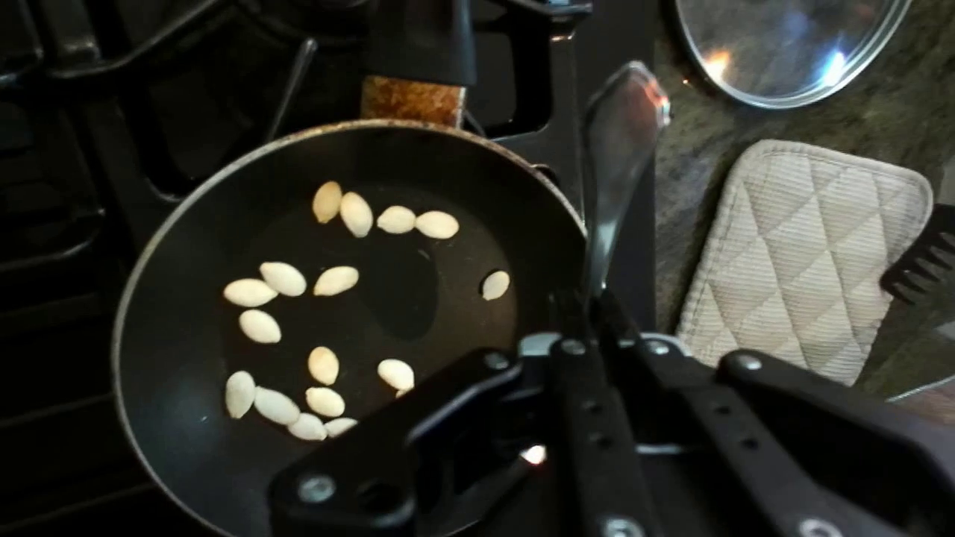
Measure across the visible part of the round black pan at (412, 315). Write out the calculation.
Actual size: about 18.6 cm
Edges: (129, 438), (511, 154)
Size in pixels = sqrt((511 - 129)^2 + (438 - 154)^2) = 476 px
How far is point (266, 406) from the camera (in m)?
0.253
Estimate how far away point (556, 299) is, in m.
0.163
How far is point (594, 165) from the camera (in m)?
0.145
